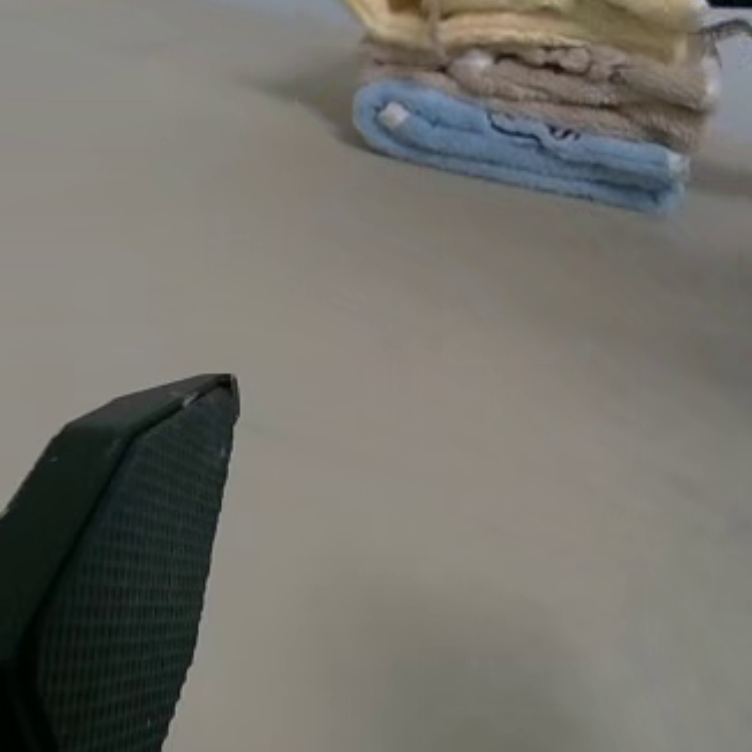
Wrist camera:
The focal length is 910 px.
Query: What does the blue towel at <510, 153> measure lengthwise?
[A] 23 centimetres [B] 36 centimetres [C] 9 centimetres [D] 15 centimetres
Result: [D]
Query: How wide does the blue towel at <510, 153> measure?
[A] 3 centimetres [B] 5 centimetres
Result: [A]
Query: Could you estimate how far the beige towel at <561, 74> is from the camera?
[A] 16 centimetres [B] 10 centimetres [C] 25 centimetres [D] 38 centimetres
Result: [D]
